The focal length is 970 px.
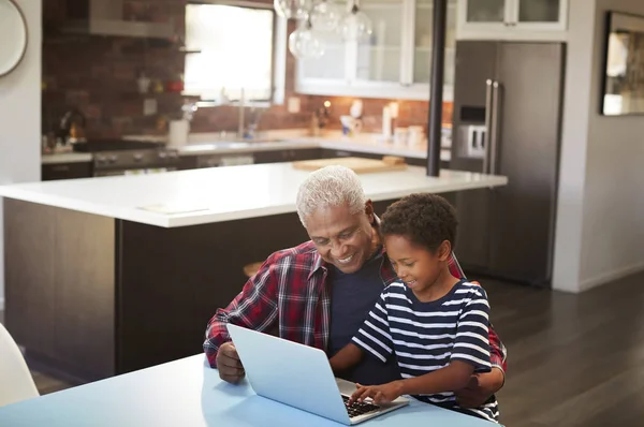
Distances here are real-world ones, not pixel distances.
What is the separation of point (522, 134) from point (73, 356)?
3659 mm

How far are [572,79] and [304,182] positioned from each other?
461 centimetres

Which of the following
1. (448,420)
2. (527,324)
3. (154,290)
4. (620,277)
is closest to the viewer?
(448,420)

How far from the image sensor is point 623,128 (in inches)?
275

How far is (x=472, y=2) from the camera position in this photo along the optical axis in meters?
7.00

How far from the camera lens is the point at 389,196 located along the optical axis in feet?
16.4

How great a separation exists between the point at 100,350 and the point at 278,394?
2.35m

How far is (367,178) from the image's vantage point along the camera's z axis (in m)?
5.56

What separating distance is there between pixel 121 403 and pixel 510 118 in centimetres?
514

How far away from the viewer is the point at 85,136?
7.04m

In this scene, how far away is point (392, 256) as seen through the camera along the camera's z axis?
7.36ft

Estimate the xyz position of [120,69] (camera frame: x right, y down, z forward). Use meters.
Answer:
(-1.52, -1.09, 7.31)

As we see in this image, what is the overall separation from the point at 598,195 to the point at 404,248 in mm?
4932

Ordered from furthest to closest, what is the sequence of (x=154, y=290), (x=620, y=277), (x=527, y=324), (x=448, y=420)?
(x=620, y=277) > (x=527, y=324) > (x=154, y=290) > (x=448, y=420)

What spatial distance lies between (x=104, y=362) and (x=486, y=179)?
264cm

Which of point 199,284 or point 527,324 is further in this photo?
point 527,324

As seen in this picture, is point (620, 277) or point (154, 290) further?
point (620, 277)

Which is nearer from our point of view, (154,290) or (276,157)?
(154,290)

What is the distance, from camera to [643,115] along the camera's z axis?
7207mm

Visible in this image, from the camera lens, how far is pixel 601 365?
5.05m

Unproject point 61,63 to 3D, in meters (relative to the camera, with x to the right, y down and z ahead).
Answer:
(-1.85, -1.07, 6.90)

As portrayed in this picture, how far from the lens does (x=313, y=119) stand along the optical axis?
903 centimetres

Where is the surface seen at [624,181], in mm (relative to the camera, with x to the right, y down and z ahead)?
(2225, -233, 7137)
